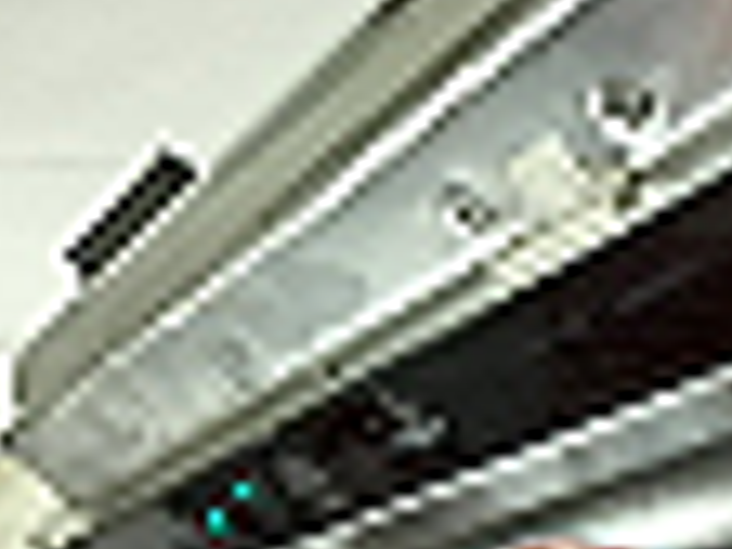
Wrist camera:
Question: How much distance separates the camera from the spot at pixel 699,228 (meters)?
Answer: about 0.248m

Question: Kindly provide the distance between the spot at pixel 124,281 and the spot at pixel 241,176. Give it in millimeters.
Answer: about 99mm

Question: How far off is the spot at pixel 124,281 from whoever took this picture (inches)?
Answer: about 17.4in

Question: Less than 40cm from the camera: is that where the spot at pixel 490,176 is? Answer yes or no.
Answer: yes

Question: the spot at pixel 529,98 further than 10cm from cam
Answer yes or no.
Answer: yes

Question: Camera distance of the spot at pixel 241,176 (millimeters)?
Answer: about 359mm

